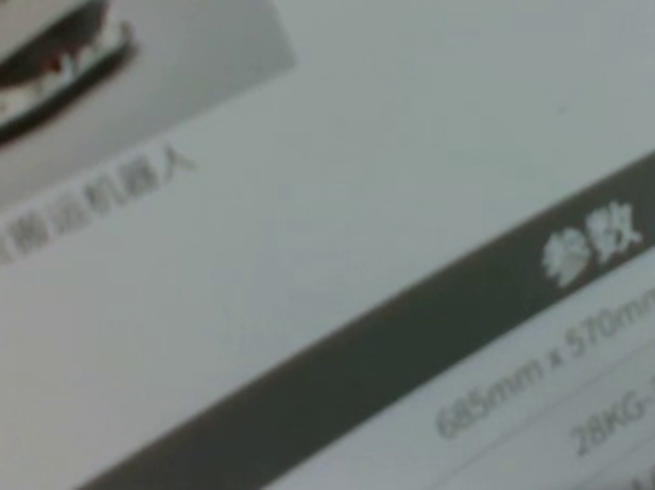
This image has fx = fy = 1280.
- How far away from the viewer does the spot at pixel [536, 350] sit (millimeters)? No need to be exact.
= 101
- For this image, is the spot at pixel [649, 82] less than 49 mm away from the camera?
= No
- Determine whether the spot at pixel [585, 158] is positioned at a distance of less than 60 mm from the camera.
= No
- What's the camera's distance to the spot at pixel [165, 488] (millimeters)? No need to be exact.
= 91
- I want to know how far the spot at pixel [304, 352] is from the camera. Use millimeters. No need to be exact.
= 94
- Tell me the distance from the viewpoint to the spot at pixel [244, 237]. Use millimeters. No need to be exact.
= 91
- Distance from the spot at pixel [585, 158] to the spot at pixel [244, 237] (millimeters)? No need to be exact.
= 29
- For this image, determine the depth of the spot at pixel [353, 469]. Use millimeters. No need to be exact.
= 96
